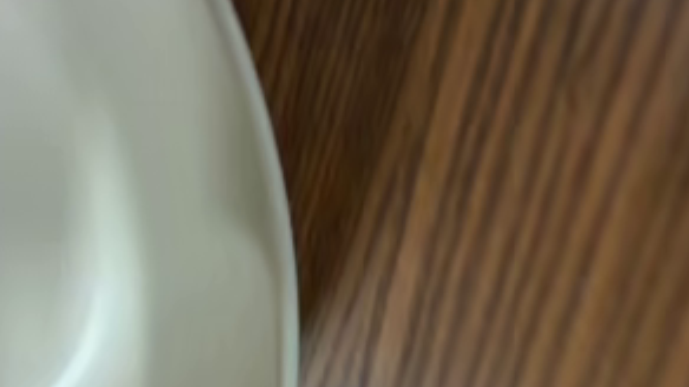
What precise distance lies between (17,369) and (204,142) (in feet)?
0.21

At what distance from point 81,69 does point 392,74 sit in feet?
0.18

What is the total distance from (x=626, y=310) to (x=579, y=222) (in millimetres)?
19

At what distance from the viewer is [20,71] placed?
0.456 feet

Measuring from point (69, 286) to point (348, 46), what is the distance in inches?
2.78

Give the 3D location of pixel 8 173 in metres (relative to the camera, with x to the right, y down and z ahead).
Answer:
(-0.063, -0.004, 0.144)

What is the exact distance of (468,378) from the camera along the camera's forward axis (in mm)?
142

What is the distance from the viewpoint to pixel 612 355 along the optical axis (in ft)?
0.45

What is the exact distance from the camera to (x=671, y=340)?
5.35 inches

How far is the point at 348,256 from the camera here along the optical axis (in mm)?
140

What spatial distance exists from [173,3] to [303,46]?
2.3 cm

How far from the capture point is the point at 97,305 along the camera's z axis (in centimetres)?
14.8

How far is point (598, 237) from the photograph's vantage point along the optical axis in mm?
133

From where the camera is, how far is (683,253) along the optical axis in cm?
13.2

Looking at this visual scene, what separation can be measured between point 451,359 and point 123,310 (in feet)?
0.21

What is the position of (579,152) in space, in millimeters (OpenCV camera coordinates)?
(40, -7, 130)

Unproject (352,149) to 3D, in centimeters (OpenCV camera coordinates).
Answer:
(0.2, -0.7, 13.5)

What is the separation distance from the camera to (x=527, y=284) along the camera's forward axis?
137mm
